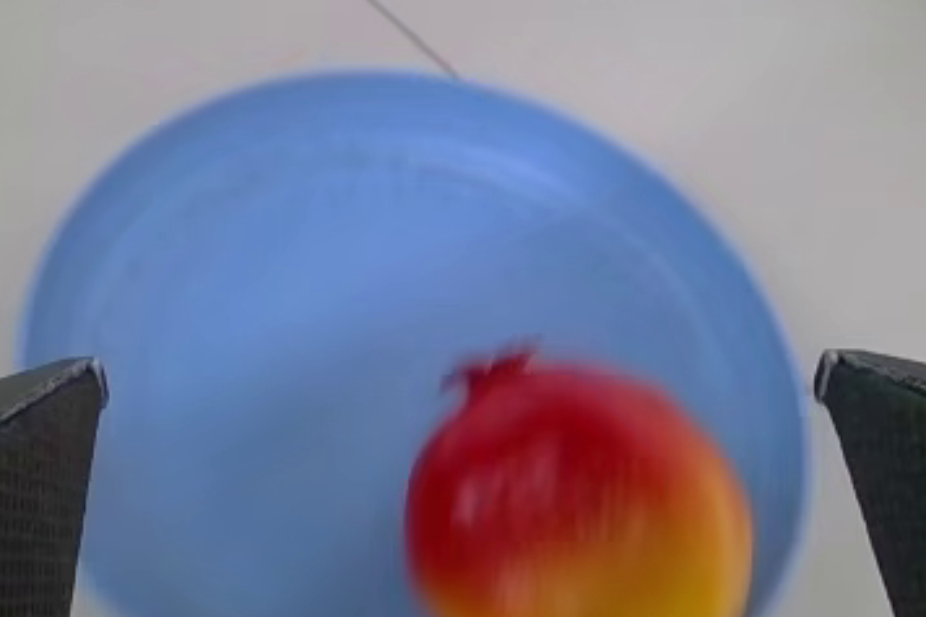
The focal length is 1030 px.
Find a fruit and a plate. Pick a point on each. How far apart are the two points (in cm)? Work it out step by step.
Fruit: pixel (578, 537), depth ~ 18.5 cm
Plate: pixel (274, 308), depth ~ 27.7 cm
Difference across the image ~ 7.3 cm
Depth difference = 27.7 - 18.5 = 9.2 cm
Straight-line distance = sqrt(difference across the image**2 + depth difference**2) = sqrt(7.3**2 + 9.2**2) = 11.7 cm
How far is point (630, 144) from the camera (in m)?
0.35
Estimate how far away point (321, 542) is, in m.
0.23
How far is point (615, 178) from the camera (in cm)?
31.0
